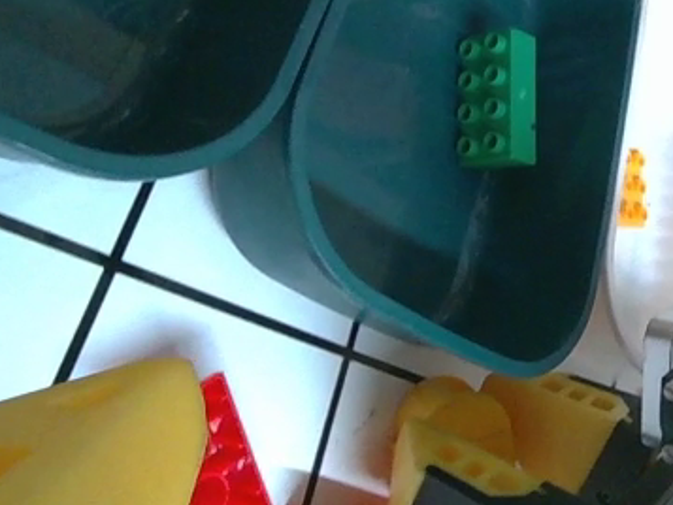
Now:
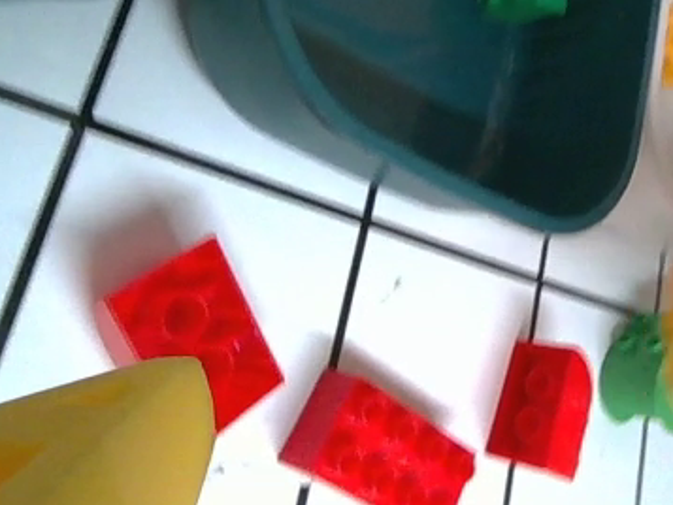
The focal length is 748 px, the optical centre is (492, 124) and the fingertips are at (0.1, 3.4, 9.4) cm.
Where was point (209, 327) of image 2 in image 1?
[211, 454]
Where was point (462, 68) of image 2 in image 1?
[440, 207]
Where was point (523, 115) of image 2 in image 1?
[492, 257]
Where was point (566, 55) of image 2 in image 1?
[533, 202]
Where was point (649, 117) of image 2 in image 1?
[605, 262]
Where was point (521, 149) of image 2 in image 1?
[488, 291]
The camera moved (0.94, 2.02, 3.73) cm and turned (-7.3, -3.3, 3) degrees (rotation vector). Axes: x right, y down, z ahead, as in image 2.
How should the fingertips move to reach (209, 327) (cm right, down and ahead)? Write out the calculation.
Same point in image 1: (211, 454)
Lens distortion: small
Without the rotation = (211, 454) rotated by (7.3, 3.3, -3) degrees = (285, 353)
Disparity in x = 285 - 209 = 76 px
Pixels from centre = 285 - 492 = -207 px
Depth = (focal length × move right - pixels from centre × move ahead) / disparity = (748 × 0.94 - (-207) × 3.73) / 76 = (703.12 - (-772.11)) / 76 = 1475.23 / 76 = 19.4 cm
Right of the camera = (x - centre x) × depth / focal length = (209 - 492) × 19.4 / 748 = -7.3 cm
Down from the camera = (y - centre y) × depth / focal length = (327 - 124) × 19.4 / 748 = 5.3 cm
From the fingertips = (right, down, depth) - fingertips = (-7.3, 5.3, 19.4) - (0.1, 3.4, 9.4) = (-7.4, 1.9, 10.0) cm
Between the fingers? no
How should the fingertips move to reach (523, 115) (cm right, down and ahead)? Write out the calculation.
Same point in image 1: (492, 257)
Lens distortion: small
Without the rotation = (492, 257) rotated by (7.3, 3.3, -3) degrees = (539, 159)
Disparity in y = 159 - 115 = 44 px
Pixels from centre = 159 - 124 = 35 px
Depth = (focal length × move down - pixels from centre × move ahead) / disparity = (748 × 2.02 - 35 × 3.73) / 44 = (1510.96 - 130.55) / 44 = 1380.41 / 44 = 31.4 cm
Right of the camera = (x - centre x) × depth / focal length = (523 - 492) × 31.4 / 748 = 1.3 cm
Down from the camera = (y - centre y) × depth / focal length = (115 - 124) × 31.4 / 748 = -0.4 cm
From the fingertips = (right, down, depth) - fingertips = (1.3, -0.4, 31.4) - (0.1, 3.4, 9.4) = (1.2, -3.8, 22.0) cm
Between the fingers? no
